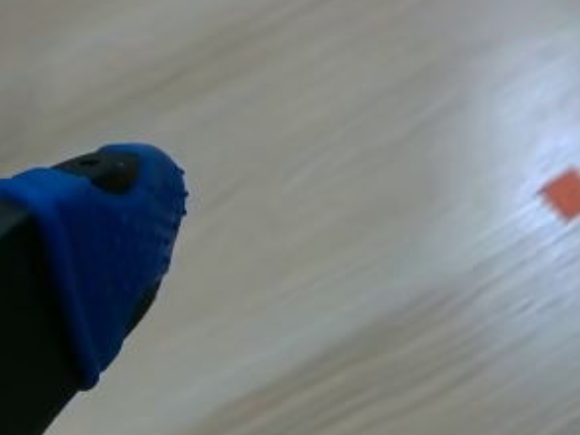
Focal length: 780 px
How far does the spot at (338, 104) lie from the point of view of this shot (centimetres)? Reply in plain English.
Its depth is about 37.8 cm.
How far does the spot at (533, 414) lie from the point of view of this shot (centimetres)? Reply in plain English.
Its depth is about 27.8 cm.
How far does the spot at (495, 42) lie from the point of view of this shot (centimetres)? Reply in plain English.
Its depth is about 36.9 cm.
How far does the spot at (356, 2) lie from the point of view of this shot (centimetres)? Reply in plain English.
Its depth is about 41.0 cm.
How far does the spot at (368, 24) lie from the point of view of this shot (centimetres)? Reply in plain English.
Its depth is about 40.0 cm.
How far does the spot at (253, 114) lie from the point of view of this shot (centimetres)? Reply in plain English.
Its depth is about 39.0 cm.
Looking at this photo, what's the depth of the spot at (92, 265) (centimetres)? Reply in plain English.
That's 9.9 cm.
